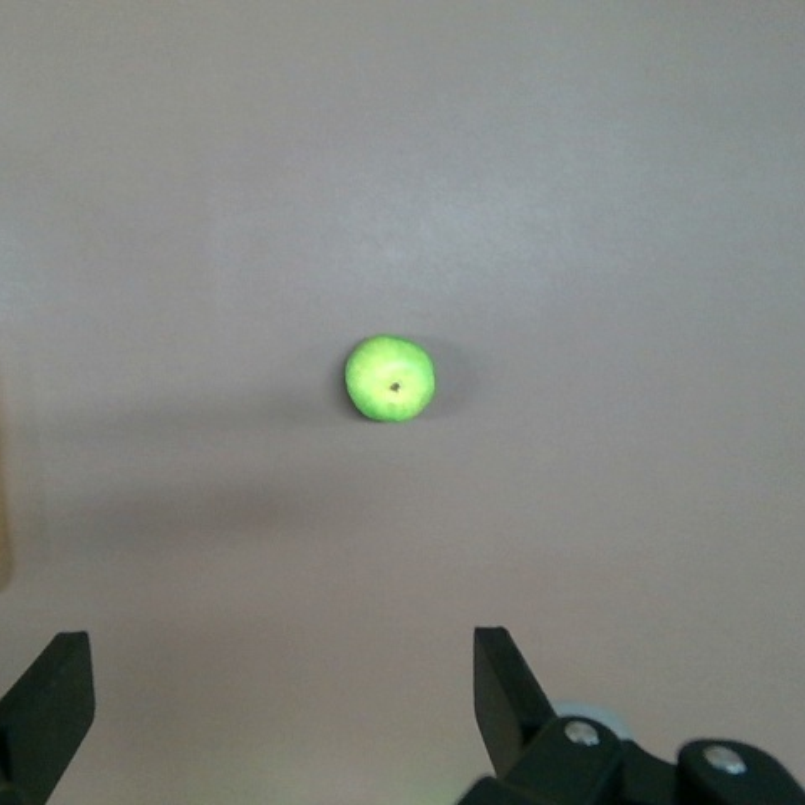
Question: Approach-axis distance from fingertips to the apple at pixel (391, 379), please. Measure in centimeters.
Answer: Around 38.9 centimeters.

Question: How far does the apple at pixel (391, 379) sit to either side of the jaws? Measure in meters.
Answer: 0.069 meters to the right.

